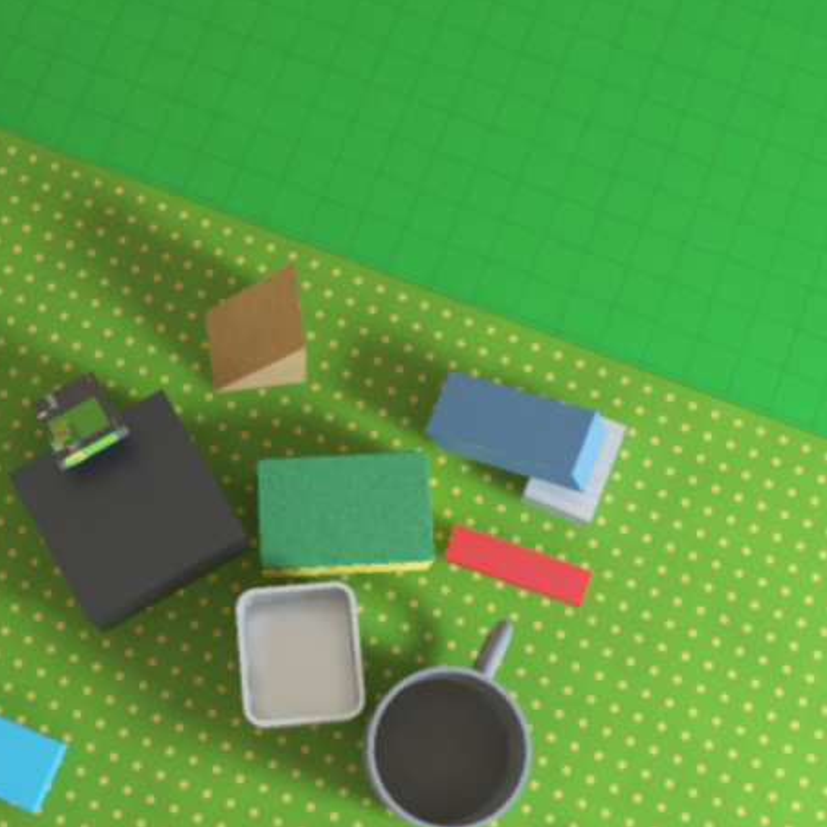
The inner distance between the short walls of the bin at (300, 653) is 7.1cm.
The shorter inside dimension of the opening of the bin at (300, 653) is 6.1cm.
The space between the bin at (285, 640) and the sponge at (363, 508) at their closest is 1.2cm.
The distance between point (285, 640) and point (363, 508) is 9.4cm.
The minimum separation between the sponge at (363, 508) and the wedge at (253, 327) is 5.2cm.
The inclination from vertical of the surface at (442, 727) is 90°.
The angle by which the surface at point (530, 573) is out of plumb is 90°.
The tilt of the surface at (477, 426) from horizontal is 22°.
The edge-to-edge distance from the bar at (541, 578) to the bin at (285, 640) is 6.2cm.
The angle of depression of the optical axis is 77°.
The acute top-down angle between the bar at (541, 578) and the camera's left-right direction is 18°.
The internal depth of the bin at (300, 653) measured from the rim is 5.9cm.
